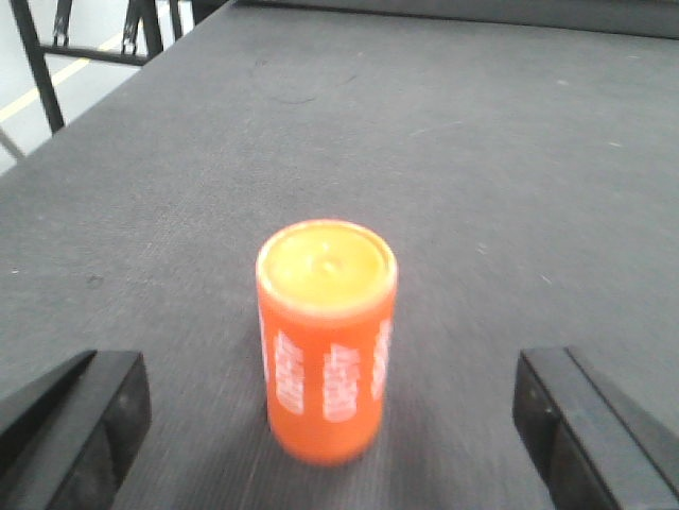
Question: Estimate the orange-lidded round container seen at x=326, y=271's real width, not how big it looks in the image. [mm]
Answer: 41 mm.

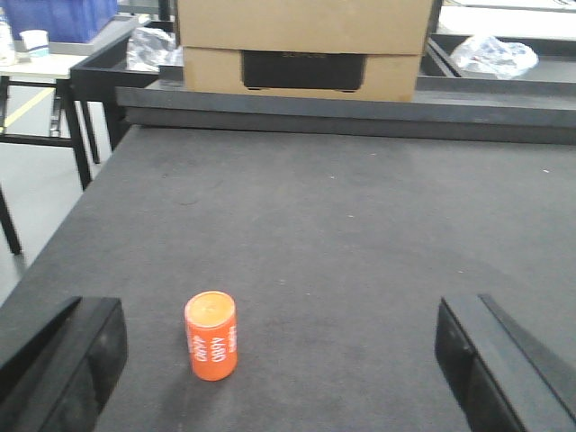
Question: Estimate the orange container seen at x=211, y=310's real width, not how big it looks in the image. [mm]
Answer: 44 mm.

